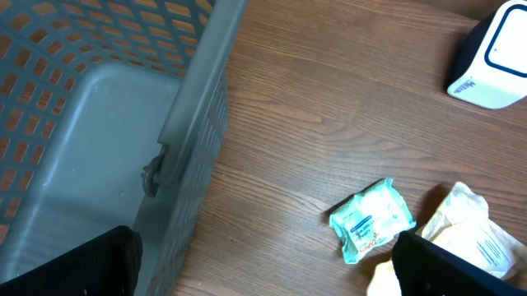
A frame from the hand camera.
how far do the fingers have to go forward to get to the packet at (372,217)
8.6 in more.
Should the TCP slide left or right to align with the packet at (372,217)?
The answer is right.
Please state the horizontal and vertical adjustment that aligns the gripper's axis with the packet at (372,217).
Move the gripper 5.9 in to the right and 6.9 in down.
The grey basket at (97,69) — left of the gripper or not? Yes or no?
yes
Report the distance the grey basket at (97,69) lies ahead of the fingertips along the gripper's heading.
About 13.3 in.
